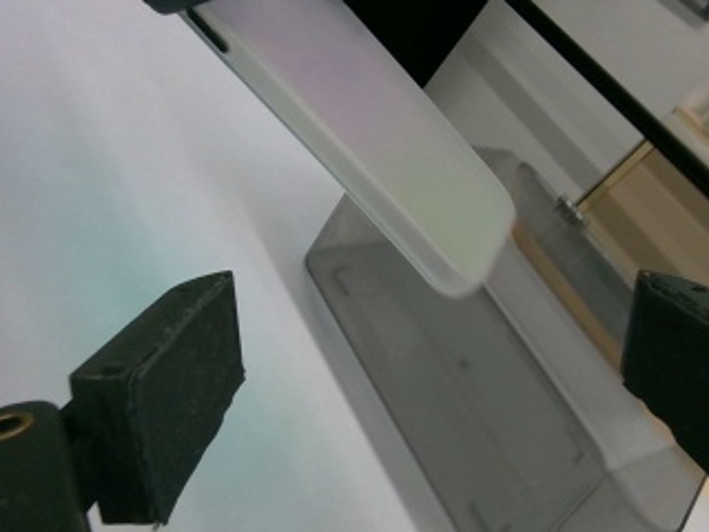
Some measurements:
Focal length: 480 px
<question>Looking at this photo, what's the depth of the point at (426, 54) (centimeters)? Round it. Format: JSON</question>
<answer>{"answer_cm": 146}</answer>
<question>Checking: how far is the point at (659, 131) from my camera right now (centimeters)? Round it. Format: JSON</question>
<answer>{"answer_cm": 97}</answer>
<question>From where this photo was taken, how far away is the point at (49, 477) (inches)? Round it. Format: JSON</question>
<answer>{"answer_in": 2}</answer>
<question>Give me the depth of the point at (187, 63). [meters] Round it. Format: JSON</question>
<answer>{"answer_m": 0.40}</answer>
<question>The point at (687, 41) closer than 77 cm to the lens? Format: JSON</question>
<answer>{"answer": false}</answer>
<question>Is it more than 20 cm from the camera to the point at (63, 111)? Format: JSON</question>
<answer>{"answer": true}</answer>
